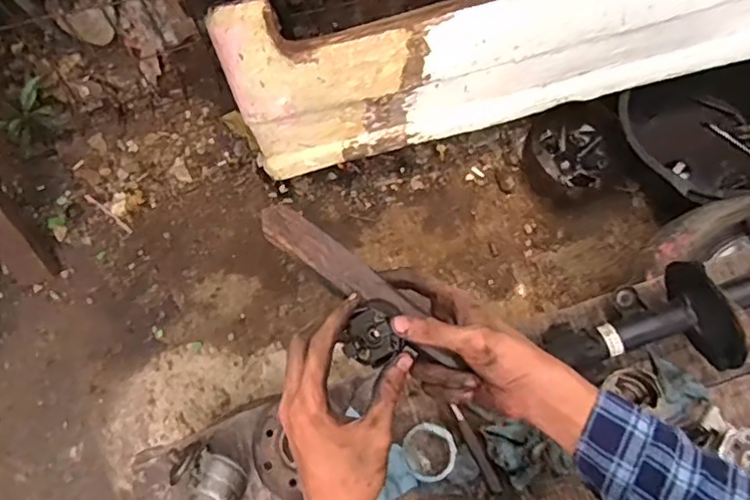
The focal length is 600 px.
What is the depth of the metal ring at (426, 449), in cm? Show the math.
Edges: (428, 422), (428, 484)
Real size ≈ 8.7 cm
Apparent size = 484 − 422 = 62 px
Distance from the camera = focal length × real size ÷ apparent size = 600 × 8.7 ÷ 62 = 84.2 cm
